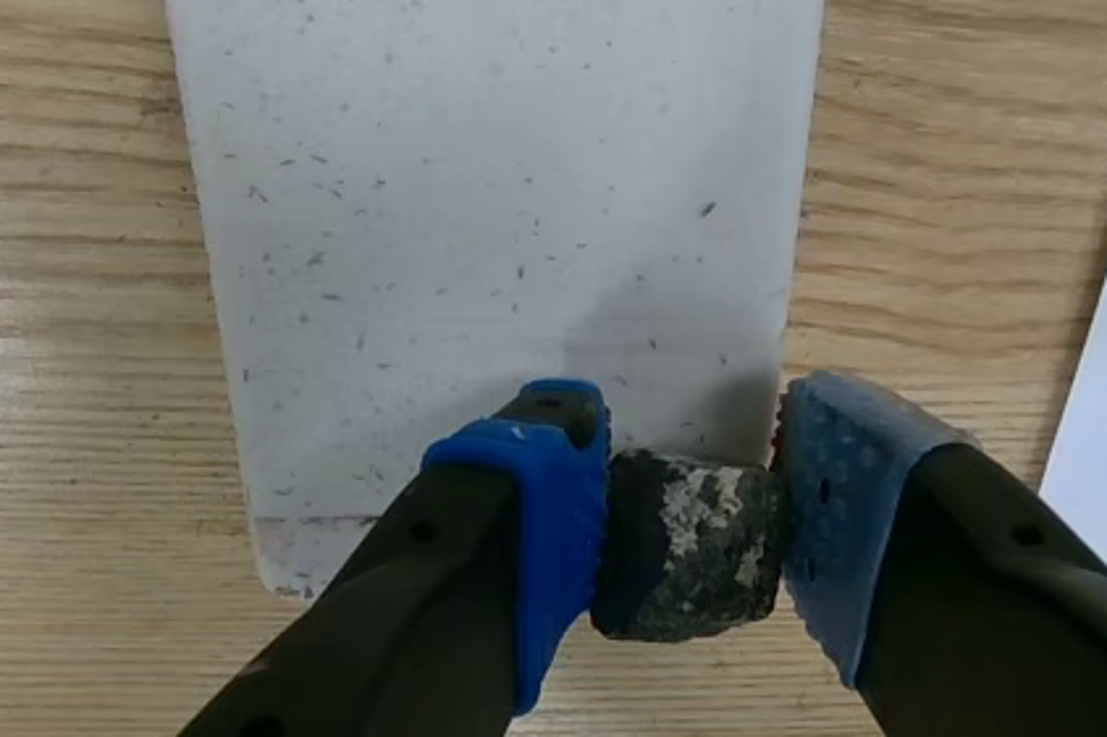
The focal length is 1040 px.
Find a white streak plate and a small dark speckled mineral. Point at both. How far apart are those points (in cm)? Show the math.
White streak plate: at (491, 124), depth ~ 9.7 cm
Small dark speckled mineral: at (683, 544), depth ~ 12.5 cm
Offset across the image ~ 4.7 cm
Depth offset = 12.5 - 9.7 = 2.8 cm
Straight-line distance = sqrt(offset across the image**2 + depth offset**2) = sqrt(4.7**2 + 2.8**2) = 5.5 cm
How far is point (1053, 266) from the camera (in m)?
0.122
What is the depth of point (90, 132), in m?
0.108
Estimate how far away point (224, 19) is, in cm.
9.1
